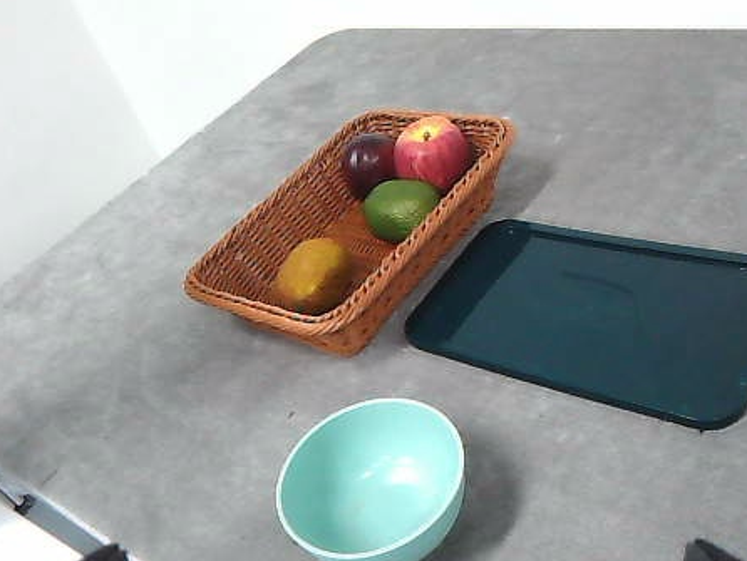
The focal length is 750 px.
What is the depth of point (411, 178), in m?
0.681
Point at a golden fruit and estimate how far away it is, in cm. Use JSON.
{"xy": [310, 272], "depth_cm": 62.4}
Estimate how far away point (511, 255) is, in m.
0.646
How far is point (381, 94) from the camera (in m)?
0.936
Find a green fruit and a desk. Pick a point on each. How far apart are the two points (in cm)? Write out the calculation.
Green fruit: pixel (399, 208), depth ≈ 65.0 cm
Desk: pixel (660, 538), depth ≈ 43.7 cm
Gap in the image plane ≈ 28.5 cm
Depth gap = 65.0 - 43.7 = 21.3 cm
Total distance = sqrt(gap in the image plane^2 + depth gap^2) = sqrt(28.5^2 + 21.3^2) = 35.6 cm
